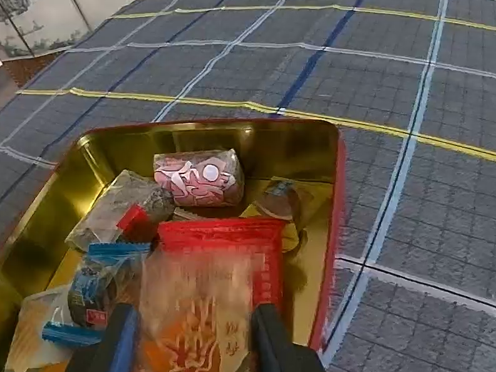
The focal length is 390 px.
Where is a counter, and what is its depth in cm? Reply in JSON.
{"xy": [477, 179], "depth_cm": 18.7}
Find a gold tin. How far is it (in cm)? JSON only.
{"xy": [45, 242], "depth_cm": 23.5}
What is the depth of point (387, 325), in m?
0.16
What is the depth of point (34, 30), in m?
1.61
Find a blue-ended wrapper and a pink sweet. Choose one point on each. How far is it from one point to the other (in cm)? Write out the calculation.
Blue-ended wrapper: at (101, 279), depth ~ 17.5 cm
Pink sweet: at (195, 179), depth ~ 21.7 cm
Offset in the image plane ~ 6.7 cm
Depth offset = 21.7 - 17.5 = 4.2 cm
Straight-line distance = sqrt(offset in the image plane**2 + depth offset**2) = sqrt(6.7**2 + 4.2**2) = 7.9 cm
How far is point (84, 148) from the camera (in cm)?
25.6
